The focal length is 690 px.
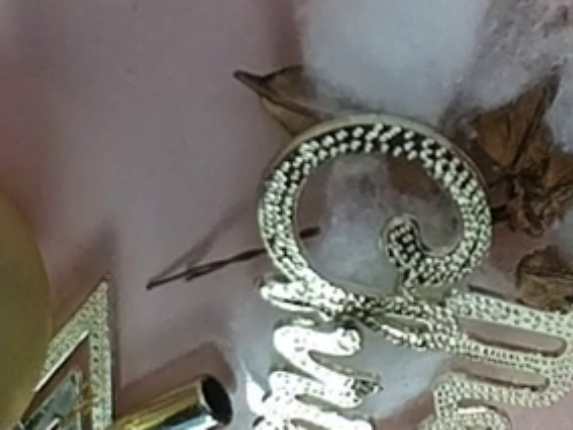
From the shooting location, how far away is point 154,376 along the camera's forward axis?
126mm

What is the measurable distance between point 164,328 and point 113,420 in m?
0.02

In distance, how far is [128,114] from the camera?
0.365 ft

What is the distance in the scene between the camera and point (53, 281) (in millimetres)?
121

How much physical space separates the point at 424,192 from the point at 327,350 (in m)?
0.03

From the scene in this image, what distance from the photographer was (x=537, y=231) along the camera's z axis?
4.52 inches

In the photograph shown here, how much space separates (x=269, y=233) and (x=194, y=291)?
17mm

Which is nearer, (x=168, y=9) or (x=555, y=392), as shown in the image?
(x=168, y=9)

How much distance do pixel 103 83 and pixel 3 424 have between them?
0.06 m

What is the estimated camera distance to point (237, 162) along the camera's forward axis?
0.11 m

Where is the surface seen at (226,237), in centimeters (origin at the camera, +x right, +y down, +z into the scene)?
(-1.0, 0.4, 11.7)

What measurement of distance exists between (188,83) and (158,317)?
0.04m

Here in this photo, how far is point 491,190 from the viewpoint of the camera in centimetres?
11.2

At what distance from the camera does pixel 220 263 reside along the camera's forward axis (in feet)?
0.39

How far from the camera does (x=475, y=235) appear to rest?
113 mm

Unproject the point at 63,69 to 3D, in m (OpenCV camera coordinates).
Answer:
(-0.037, -0.024, 0.109)

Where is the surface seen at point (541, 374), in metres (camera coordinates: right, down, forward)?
(0.049, 0.031, 0.124)

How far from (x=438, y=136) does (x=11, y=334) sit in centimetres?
7.1

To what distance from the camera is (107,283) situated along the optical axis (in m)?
0.12
